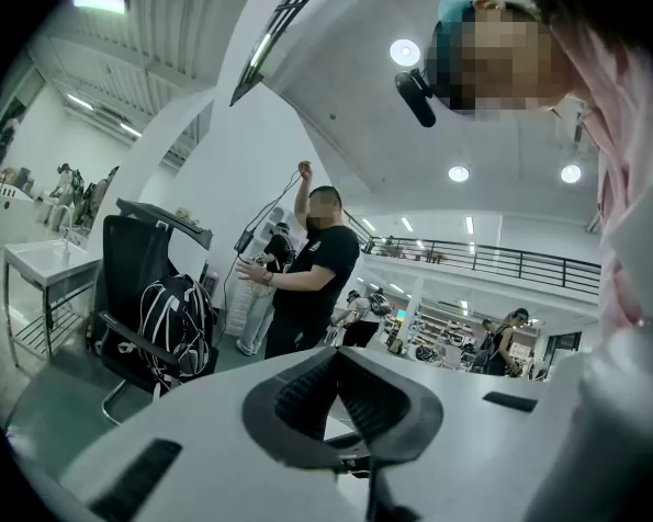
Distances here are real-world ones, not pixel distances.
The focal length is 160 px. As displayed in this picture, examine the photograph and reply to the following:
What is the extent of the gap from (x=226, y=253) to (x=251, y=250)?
36.9 centimetres

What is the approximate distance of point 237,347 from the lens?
1609 mm

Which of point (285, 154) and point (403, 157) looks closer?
point (285, 154)

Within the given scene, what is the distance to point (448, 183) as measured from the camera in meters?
4.40

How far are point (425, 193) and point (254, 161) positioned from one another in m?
5.71

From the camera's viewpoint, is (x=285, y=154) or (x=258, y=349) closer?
(x=258, y=349)

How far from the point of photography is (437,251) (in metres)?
4.95

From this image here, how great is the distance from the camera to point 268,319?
1.73 meters

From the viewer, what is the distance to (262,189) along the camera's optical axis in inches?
89.95

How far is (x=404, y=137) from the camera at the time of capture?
396.7 centimetres

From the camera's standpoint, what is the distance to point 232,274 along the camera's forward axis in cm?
219.5

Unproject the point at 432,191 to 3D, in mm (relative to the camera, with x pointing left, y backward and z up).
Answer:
(-3754, -4990, 2517)

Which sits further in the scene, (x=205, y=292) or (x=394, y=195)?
(x=394, y=195)

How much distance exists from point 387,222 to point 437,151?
11.347ft

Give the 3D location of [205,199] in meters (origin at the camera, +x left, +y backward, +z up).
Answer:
(1.600, -1.862, 0.825)

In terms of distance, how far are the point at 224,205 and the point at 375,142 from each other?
5.00 m

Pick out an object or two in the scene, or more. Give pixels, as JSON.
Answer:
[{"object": "backpack", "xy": [164, 321]}]

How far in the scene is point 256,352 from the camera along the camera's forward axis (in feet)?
5.45
